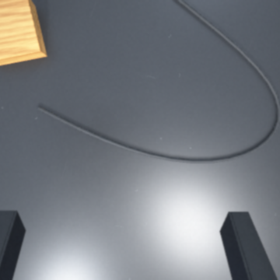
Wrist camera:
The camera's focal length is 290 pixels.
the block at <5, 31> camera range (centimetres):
24.2
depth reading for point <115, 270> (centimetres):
32.5
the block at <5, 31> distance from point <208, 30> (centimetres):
19.5
